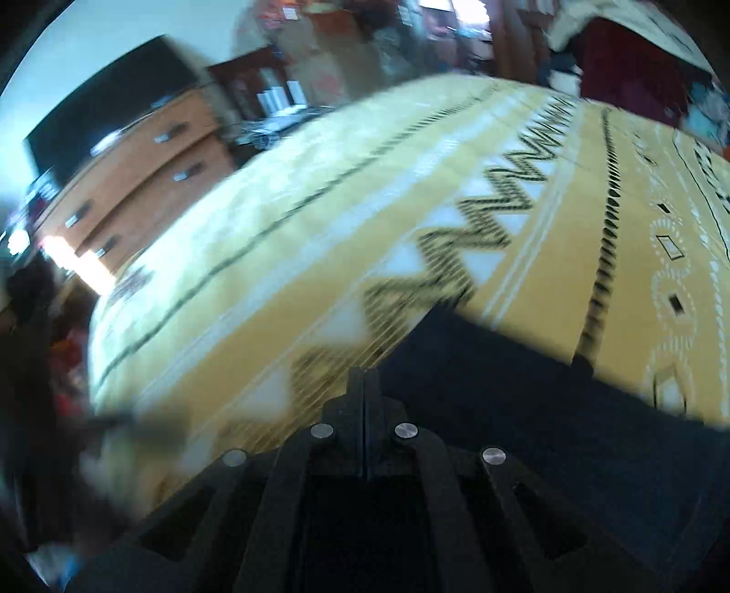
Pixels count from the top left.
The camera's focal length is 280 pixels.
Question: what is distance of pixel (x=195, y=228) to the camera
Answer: 0.390 m

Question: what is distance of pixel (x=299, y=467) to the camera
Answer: 0.061 m

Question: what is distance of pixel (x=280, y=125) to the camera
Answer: 1.102 m

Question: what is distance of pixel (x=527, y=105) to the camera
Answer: 0.448 m

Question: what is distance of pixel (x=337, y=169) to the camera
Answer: 0.376 m

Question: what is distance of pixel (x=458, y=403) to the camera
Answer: 0.138 m

